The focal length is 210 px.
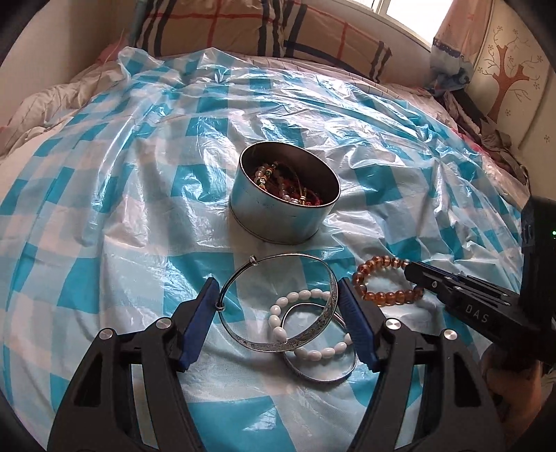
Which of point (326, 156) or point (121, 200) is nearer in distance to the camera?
point (121, 200)

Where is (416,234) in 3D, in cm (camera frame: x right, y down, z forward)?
(17.4, 1.0, 22.4)

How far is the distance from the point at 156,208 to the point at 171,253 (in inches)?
1.92

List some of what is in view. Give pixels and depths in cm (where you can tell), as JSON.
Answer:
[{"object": "wide silver bangle", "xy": [302, 339]}, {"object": "crinkled blue-and-white checked plastic sheet", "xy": [138, 194], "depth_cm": 17.5}, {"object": "round metal tin", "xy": [278, 218], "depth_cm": 17.3}, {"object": "white bead bracelet", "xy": [278, 321]}]

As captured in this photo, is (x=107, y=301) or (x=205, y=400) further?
(x=107, y=301)

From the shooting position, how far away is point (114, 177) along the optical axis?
0.191 meters

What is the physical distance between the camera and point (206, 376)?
0.304ft

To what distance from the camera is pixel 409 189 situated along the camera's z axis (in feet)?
0.823

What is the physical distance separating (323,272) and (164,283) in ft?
0.419

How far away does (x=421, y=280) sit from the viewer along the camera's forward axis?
15.7 centimetres

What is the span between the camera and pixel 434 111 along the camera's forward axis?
0.749 meters

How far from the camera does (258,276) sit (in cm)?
16.4

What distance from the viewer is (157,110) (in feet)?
1.005

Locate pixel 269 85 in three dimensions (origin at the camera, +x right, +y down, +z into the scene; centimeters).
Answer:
(-1.7, -37.9, 48.6)

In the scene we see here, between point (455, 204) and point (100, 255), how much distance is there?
52.7 cm

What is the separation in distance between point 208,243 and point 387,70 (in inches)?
50.09

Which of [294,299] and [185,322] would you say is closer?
[185,322]

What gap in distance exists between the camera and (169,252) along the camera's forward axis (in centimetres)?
15.6
